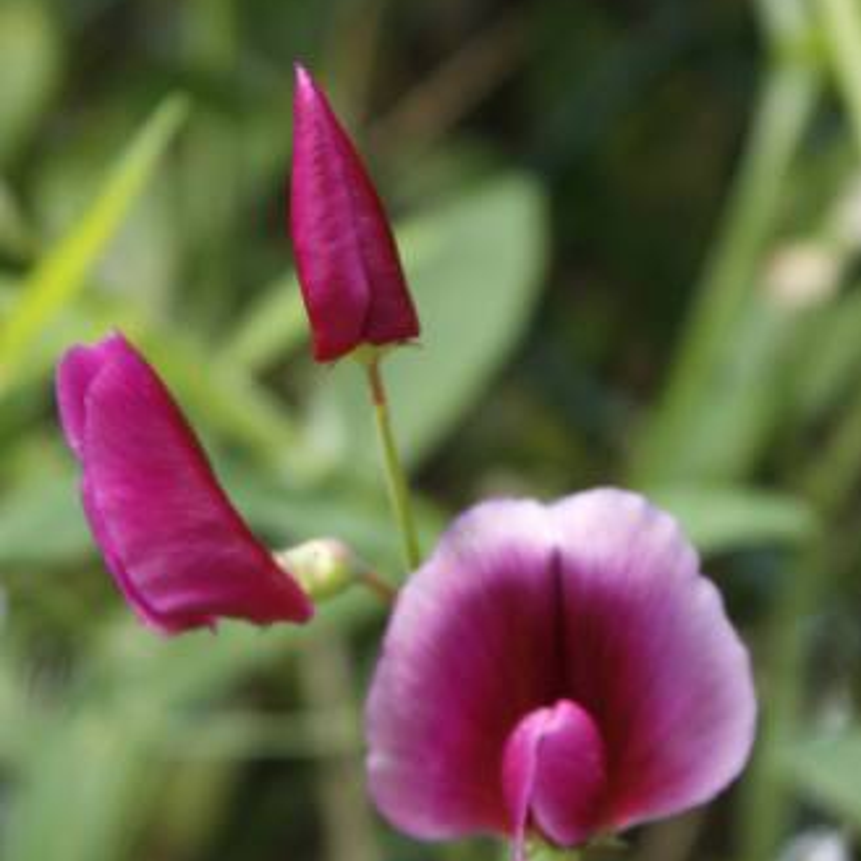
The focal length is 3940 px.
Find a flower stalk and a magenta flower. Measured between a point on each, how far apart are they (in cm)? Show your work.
Flower stalk: at (393, 464), depth ~ 27.0 cm
Magenta flower: at (556, 676), depth ~ 26.7 cm
Gap in the image plane ~ 1.8 cm
Depth gap = 27.0 - 26.7 = 0.3 cm
Distance = sqrt(gap in the image plane**2 + depth gap**2) = sqrt(1.8**2 + 0.3**2) = 1.8 cm
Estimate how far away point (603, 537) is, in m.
0.26
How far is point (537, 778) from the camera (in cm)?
26.3
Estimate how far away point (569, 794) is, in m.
0.26
